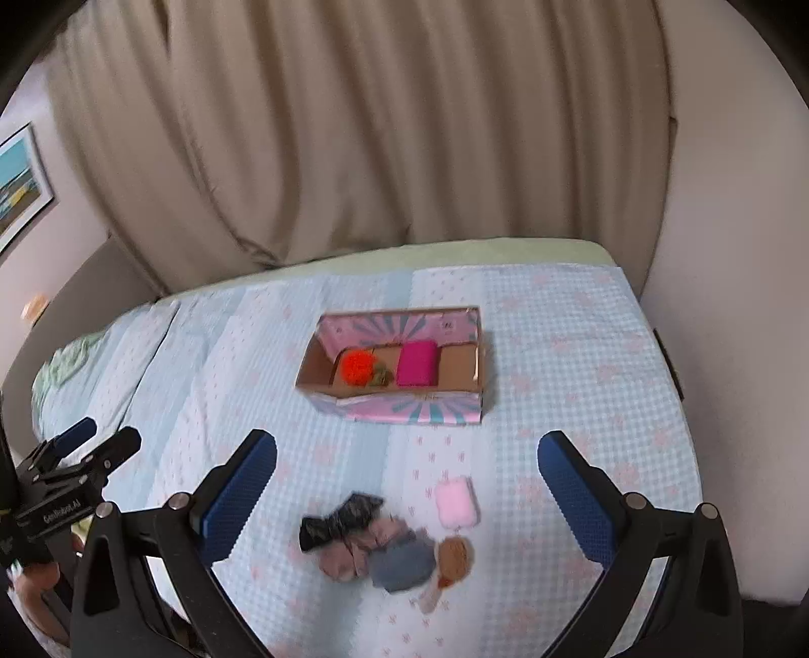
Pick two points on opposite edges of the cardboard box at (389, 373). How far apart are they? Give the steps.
Real size ≈ 20.7 cm
Endpoints: (389, 310), (389, 422)
Size in the image = 422 - 310 = 112 px
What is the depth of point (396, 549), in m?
0.340
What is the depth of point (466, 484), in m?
0.416
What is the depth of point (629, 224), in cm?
66.5
